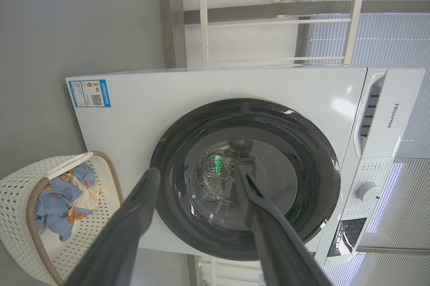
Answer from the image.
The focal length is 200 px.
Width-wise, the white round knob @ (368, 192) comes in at 5.5 cm.
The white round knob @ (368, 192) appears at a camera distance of 44.6 cm.
